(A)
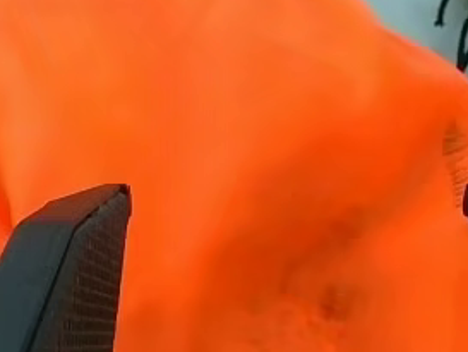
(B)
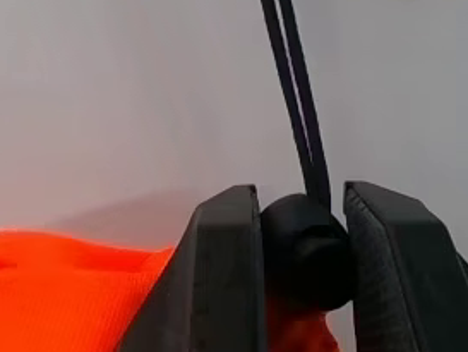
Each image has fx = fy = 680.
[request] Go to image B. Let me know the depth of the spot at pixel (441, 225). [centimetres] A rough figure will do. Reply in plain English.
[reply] 8 cm from the camera.
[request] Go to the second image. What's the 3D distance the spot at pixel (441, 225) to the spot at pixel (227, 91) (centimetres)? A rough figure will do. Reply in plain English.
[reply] Roughly 5 cm.
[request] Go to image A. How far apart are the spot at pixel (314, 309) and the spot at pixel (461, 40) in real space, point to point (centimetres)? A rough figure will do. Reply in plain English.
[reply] About 14 cm.
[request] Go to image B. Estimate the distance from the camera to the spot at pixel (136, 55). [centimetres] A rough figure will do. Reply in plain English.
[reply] It's about 12 cm away.
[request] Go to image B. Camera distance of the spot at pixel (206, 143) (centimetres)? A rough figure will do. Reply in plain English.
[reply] Estimated at 12 cm.
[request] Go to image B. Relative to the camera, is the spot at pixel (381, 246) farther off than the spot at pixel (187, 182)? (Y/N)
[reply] N
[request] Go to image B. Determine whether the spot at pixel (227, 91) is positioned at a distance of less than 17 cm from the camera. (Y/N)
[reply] Y
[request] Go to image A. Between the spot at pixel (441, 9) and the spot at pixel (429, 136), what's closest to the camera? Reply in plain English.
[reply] Should be the spot at pixel (429, 136).
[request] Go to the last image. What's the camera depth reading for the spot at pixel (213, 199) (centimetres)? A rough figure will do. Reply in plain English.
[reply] 10 cm or so.
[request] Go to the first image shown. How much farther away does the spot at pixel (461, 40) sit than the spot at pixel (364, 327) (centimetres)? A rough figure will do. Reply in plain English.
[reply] Just about 9 cm.
